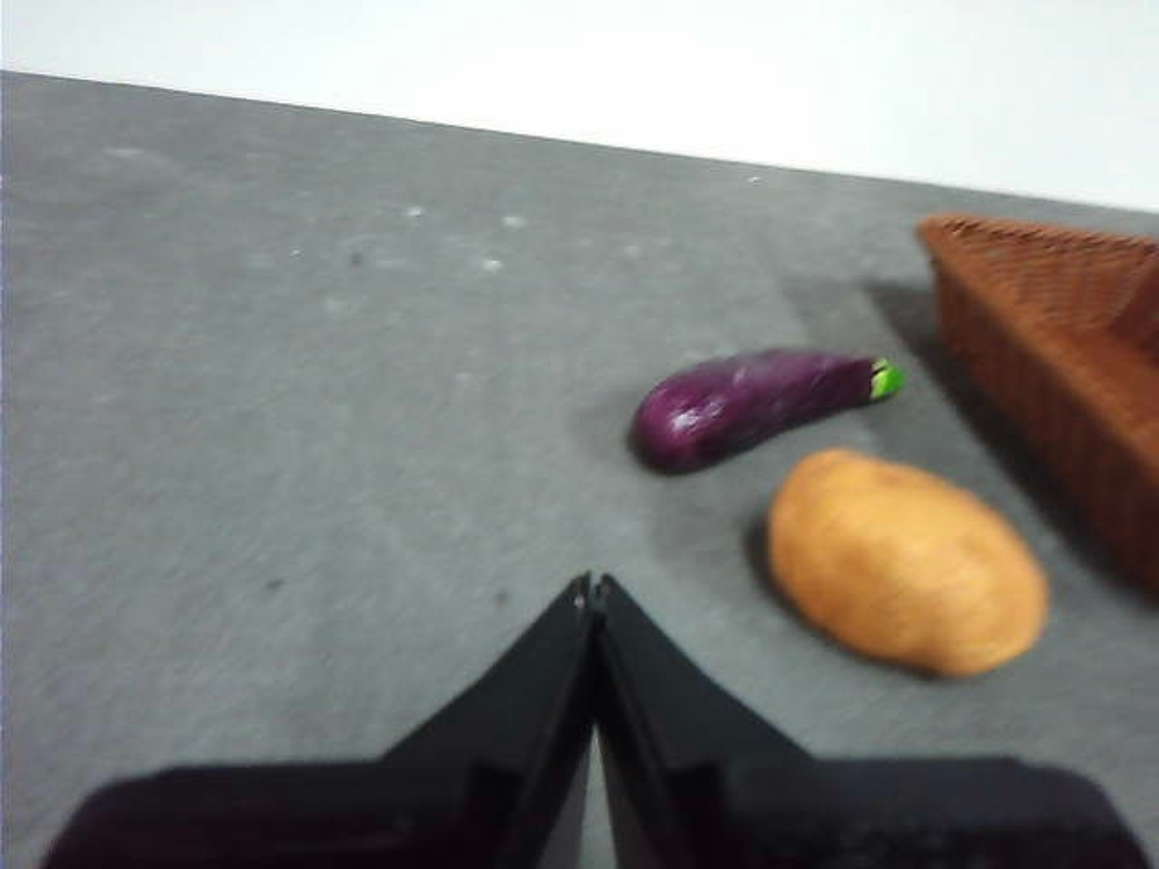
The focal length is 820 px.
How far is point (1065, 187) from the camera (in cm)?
80.9
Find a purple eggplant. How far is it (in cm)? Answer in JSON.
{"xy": [721, 406], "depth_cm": 33.6}
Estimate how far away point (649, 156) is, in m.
0.71
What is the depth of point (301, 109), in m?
0.65
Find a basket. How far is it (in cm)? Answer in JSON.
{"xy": [1047, 372], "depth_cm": 36.2}
